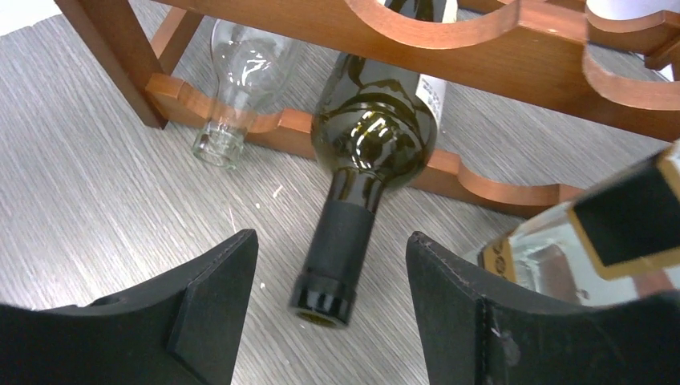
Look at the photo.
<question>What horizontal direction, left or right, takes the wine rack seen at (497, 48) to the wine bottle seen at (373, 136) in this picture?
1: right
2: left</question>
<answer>2</answer>
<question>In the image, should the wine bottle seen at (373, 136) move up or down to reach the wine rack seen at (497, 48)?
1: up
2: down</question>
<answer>1</answer>
